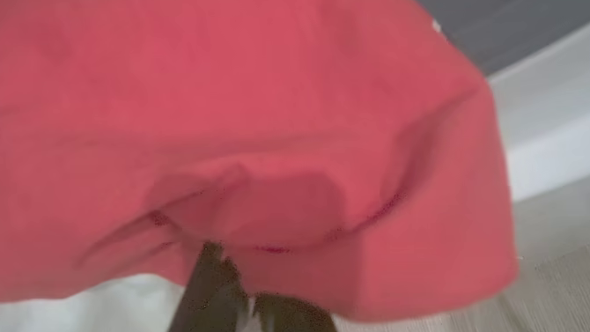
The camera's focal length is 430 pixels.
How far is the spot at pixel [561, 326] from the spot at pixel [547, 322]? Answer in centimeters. 1.5
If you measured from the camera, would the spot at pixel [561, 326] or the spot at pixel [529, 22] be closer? spot at pixel [529, 22]
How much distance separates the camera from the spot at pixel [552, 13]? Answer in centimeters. 11.9
